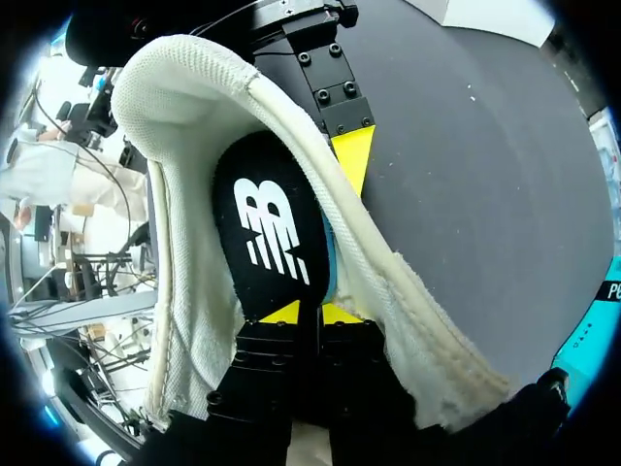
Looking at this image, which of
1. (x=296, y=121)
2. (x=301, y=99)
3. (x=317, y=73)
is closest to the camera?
(x=296, y=121)

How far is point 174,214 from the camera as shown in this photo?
7.0 centimetres

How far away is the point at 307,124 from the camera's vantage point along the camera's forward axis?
51mm

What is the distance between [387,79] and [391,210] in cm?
11.0

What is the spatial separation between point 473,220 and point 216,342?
6.60 inches

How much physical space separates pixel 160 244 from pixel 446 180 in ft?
0.53

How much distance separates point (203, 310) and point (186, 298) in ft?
0.04

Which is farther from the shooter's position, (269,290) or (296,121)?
(269,290)

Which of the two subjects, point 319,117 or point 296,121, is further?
point 319,117

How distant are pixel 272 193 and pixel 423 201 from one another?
0.09m

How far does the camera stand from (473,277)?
0.11 metres

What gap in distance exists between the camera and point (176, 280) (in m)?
0.07

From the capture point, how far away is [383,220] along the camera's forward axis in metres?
0.12

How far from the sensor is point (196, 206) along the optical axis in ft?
0.27

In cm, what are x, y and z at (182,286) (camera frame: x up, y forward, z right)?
(-2.3, 6.8, -5.2)

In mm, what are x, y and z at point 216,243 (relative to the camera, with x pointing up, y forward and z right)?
(-7, 98, -49)

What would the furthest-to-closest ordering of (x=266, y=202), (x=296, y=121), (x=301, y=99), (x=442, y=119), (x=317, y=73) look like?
(x=301, y=99), (x=442, y=119), (x=266, y=202), (x=317, y=73), (x=296, y=121)

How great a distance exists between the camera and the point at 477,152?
10.7 cm

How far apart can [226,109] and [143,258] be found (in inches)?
41.55

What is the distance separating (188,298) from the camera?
70 mm

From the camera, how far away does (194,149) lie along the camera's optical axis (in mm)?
75

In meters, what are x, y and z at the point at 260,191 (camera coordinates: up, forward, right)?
(0.018, 0.095, -0.025)

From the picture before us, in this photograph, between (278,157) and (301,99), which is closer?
(278,157)
